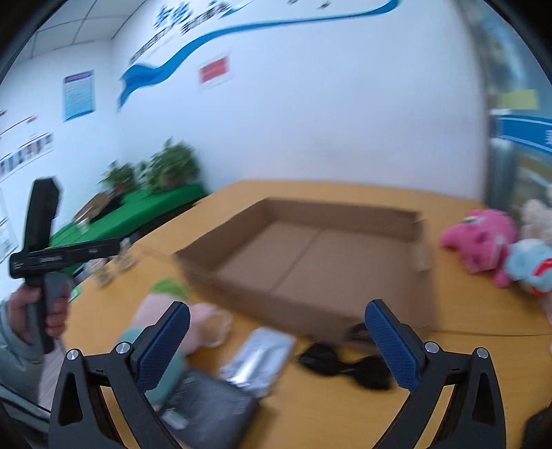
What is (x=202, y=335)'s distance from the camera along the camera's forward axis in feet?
1.073

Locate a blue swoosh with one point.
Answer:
(193, 48)

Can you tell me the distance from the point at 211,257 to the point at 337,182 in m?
0.755

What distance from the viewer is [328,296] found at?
1.211 feet

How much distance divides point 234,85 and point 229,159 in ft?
1.553

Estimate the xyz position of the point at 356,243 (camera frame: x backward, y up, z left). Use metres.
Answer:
(-0.503, -0.010, -0.198)

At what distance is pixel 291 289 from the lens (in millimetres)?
400

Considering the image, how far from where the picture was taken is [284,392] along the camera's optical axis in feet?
0.754

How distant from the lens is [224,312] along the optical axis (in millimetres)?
374

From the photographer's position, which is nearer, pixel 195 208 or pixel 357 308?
pixel 357 308

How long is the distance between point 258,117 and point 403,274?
3.417 ft

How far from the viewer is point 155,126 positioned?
1407mm

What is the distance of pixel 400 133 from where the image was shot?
742 mm

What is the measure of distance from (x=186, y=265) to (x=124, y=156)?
2.391 metres

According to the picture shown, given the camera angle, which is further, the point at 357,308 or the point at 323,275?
the point at 323,275

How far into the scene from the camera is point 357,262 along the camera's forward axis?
0.440 metres

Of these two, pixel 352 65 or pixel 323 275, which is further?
pixel 352 65

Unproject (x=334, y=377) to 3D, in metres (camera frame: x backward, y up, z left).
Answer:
(-0.238, -0.188, -0.078)
